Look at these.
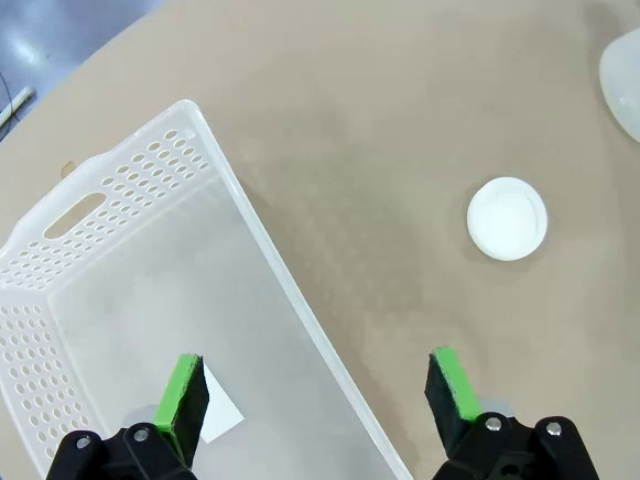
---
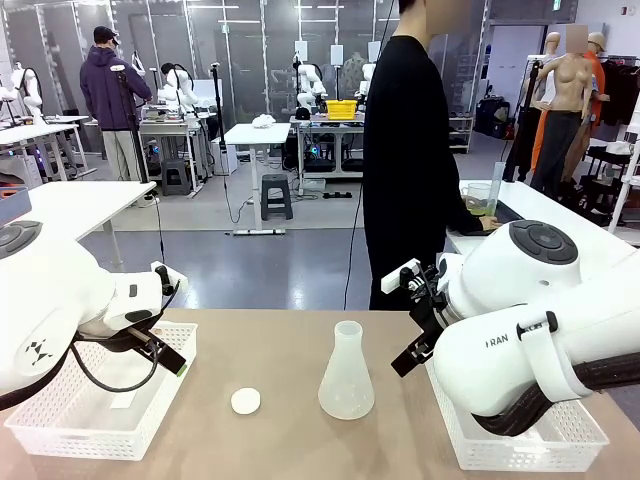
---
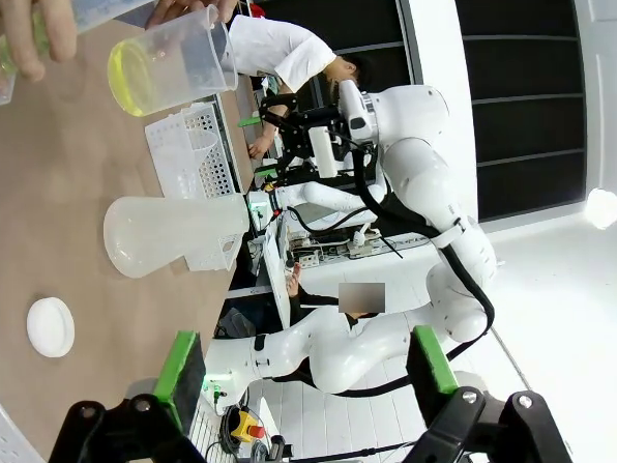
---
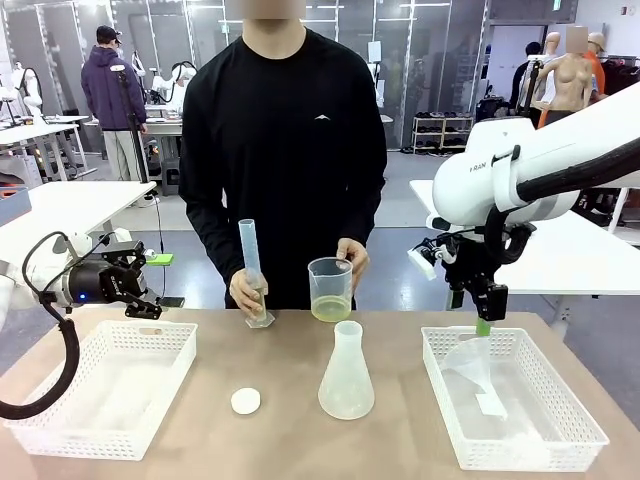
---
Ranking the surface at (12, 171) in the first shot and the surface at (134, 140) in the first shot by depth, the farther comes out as the surface at (12, 171) in the first shot.
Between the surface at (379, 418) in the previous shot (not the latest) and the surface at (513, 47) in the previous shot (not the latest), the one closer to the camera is the surface at (379, 418) in the previous shot (not the latest).
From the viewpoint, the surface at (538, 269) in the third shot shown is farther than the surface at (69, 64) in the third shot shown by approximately 3.540m.
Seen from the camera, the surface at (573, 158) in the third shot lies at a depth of 4.415m.
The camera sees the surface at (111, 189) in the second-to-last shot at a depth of 0.430m.
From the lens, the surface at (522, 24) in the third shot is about 3.561m away.
